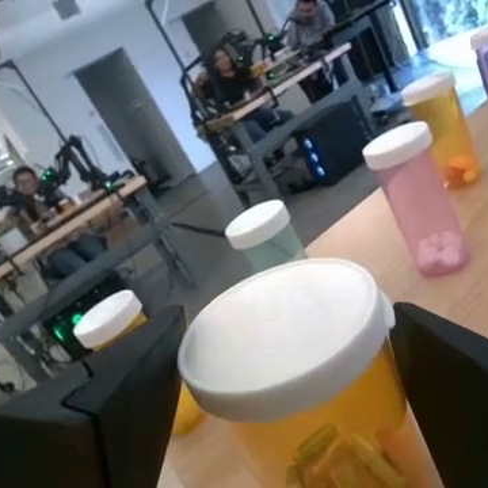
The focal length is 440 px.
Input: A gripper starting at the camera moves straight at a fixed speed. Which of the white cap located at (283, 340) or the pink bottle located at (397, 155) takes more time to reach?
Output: the pink bottle
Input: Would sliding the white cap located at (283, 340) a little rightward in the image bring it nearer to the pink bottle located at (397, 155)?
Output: yes
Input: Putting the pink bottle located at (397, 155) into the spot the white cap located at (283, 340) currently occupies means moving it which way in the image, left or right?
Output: left
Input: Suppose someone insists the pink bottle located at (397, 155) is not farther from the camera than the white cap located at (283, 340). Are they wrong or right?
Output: wrong
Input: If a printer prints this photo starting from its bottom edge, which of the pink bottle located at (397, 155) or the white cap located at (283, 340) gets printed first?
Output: the white cap
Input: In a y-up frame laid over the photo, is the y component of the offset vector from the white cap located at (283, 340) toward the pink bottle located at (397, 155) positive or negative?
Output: positive
